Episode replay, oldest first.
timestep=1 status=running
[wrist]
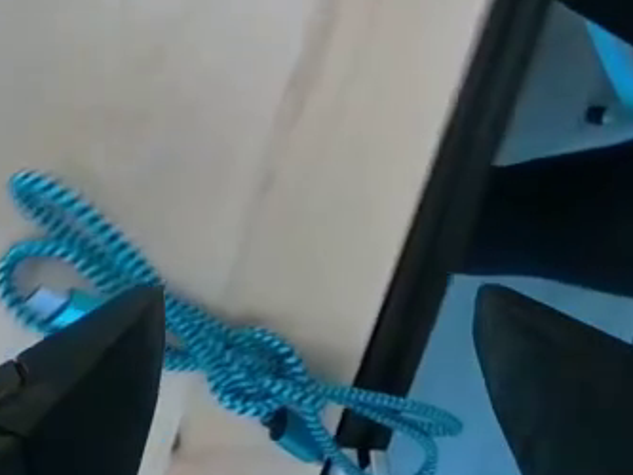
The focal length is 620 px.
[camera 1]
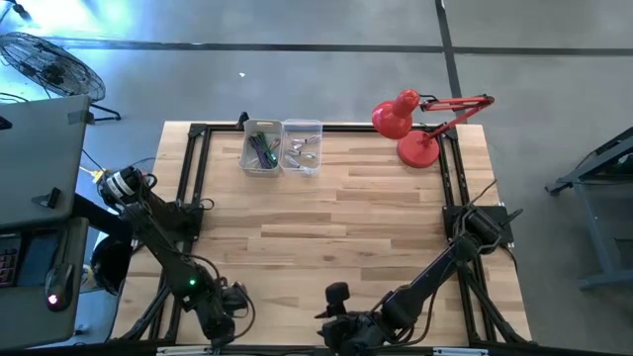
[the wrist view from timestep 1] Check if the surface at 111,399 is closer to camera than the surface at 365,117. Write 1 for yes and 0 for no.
1
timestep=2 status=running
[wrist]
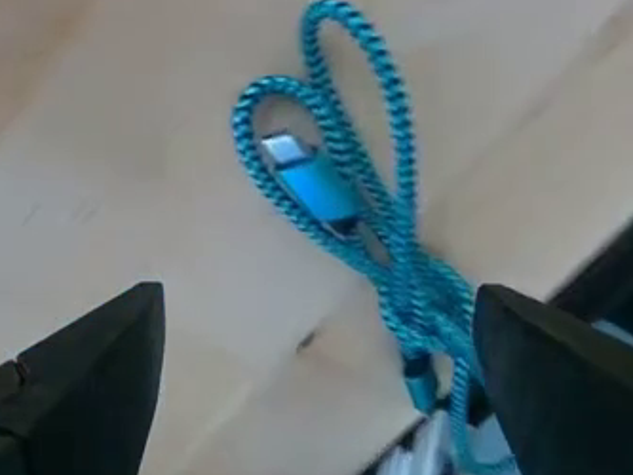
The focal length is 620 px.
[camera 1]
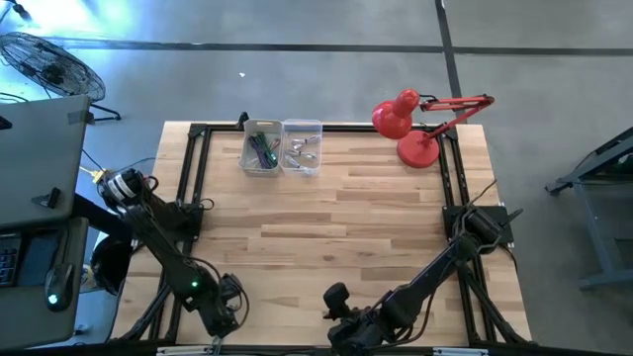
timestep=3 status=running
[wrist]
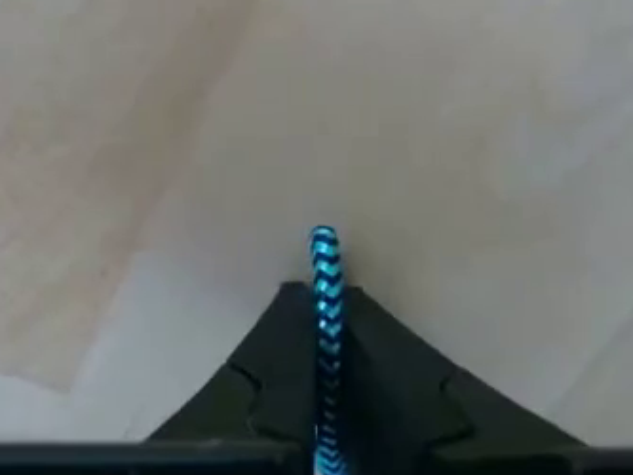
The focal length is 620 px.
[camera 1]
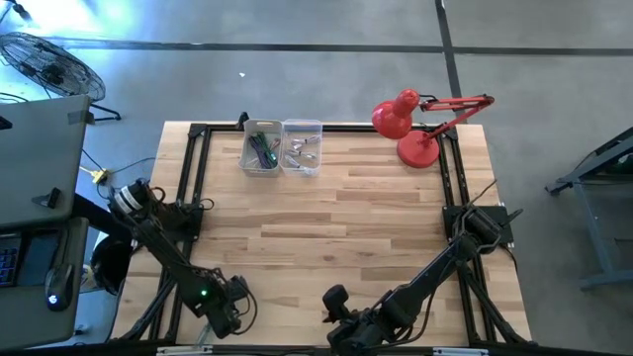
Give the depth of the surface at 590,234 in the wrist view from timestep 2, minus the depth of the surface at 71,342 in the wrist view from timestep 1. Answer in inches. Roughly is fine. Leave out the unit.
5
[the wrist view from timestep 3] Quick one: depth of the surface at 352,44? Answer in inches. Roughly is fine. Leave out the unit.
4
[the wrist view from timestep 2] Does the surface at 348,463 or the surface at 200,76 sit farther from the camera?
surface at 348,463
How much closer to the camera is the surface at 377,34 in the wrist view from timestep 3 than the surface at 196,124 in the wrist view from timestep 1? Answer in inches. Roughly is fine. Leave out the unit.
3
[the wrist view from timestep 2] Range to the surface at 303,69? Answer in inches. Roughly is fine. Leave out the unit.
5
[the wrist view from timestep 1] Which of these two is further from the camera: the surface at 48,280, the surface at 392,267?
surface at 392,267
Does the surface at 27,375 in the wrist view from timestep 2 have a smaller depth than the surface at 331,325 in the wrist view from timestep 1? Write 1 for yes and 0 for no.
1
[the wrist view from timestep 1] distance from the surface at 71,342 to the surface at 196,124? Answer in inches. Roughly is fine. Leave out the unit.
4
